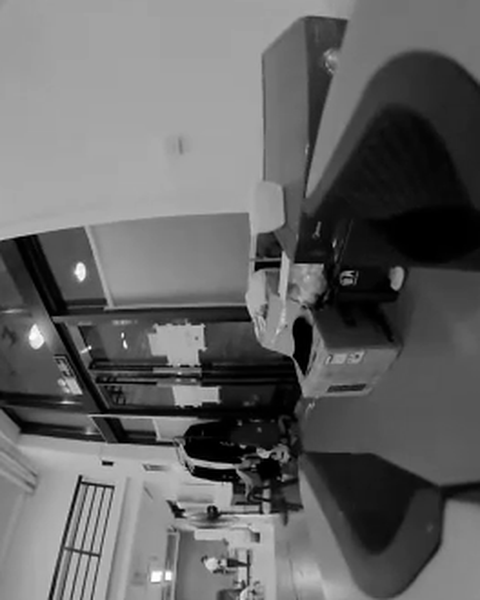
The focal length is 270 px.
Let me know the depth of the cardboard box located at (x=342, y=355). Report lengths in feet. Around 4.7 feet.
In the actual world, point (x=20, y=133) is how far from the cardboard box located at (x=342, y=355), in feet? Looks like 6.8 feet.
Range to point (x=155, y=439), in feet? Approximately 11.6 feet.
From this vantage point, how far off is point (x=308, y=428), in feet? Depth: 9.2 feet.
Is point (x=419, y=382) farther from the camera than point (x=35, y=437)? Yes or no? no
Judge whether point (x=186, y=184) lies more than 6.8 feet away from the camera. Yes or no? no
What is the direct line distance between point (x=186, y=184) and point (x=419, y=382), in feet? It comes to 5.2 feet.
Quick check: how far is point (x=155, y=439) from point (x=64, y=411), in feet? Around 4.5 feet.
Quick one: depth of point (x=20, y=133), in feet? Close to 3.5 feet.
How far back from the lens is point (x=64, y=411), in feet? Looks like 9.5 feet.
